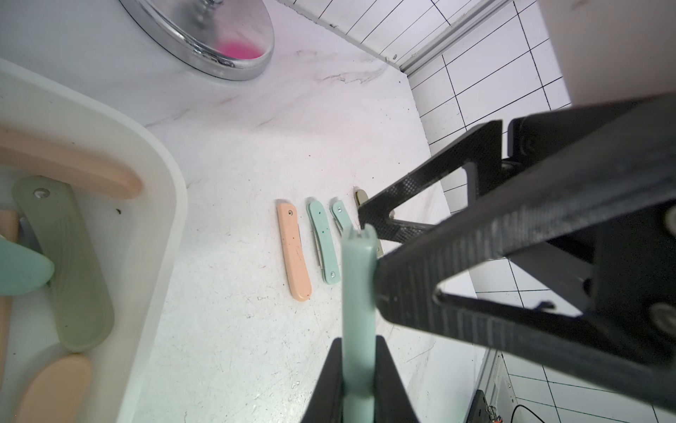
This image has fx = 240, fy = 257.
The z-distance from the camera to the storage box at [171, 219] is 14 cm.
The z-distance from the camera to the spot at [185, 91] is 22 cm.
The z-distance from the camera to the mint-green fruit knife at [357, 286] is 7 cm.
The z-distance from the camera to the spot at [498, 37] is 58 cm.
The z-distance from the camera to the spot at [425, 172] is 11 cm.
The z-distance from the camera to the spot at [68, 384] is 12 cm.
